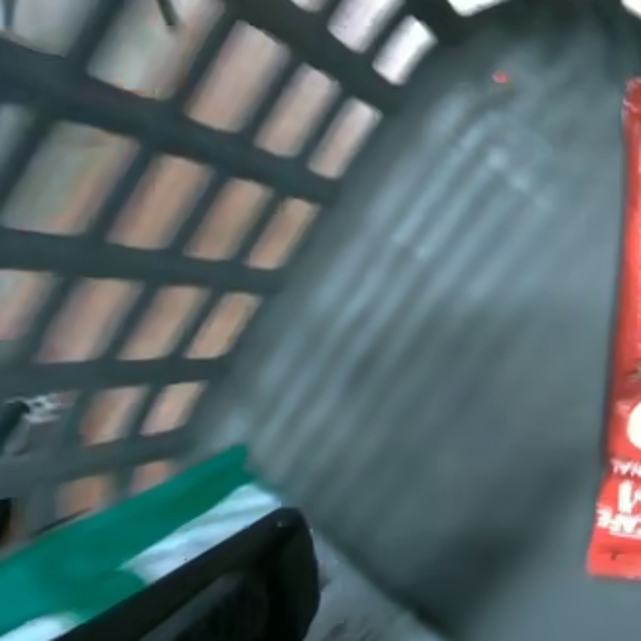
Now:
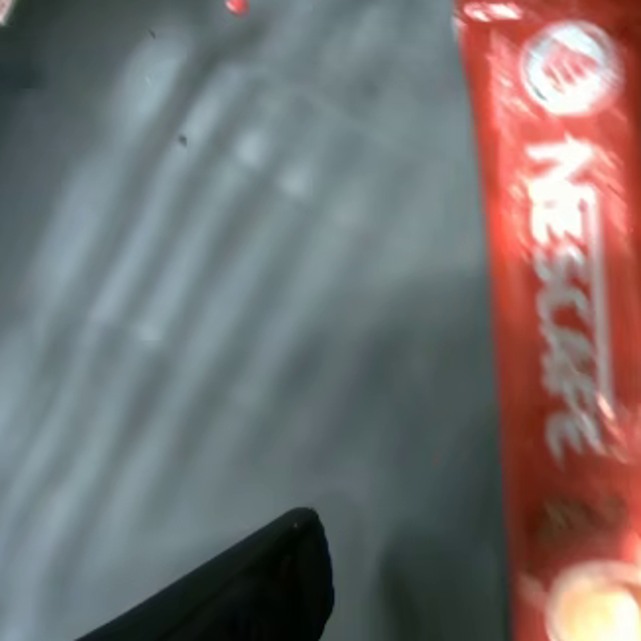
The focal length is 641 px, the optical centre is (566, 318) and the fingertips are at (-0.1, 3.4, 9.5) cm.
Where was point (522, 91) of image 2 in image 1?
out of view
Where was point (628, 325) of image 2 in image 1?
out of view
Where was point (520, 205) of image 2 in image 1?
out of view
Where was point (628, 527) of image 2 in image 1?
out of view
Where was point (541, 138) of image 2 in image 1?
out of view
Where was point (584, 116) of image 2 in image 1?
out of view
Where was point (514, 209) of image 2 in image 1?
out of view
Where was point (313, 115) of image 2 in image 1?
[535, 147]
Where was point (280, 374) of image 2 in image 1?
[494, 284]
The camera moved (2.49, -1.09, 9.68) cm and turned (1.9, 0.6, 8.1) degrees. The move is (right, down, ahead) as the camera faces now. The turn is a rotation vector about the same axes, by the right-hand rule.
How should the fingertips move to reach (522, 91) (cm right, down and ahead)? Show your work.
Match in image 1: out of view, so can't triangulate
Depth ≈ 10.1 cm
Right of the camera = (x - centre x) * depth / focal length = (522 - 566) * 10.1 / 641 = -0.7 cm
Down from the camera = (y - centre y) * depth / focal length = (91 - 318) * 10.1 / 641 = -3.6 cm
From the fingertips = (right, down, depth) - fingertips = (-0.7, -3.6, 10.1) - (-0.1, 3.4, 9.5) = (-0.6, -7.0, 0.6) cm
If I closed now, would that point be between the fingertips? no
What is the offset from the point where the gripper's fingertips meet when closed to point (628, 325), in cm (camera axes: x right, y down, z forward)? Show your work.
Match in image 1: out of view, so can't triangulate
Depth ≈ 9.8 cm
Right of the camera = (x - centre x) * depth / focal length = (628 - 566) * 9.8 / 641 = 0.9 cm
Down from the camera = (y - centre y) * depth / focal length = (325 - 318) * 9.8 / 641 = 0.1 cm
From the fingertips = (right, down, depth) - fingertips = (0.9, 0.1, 9.8) - (-0.1, 3.4, 9.5) = (1.0, -3.3, 0.3) cm
If I closed now, would that point be between the fingertips? no
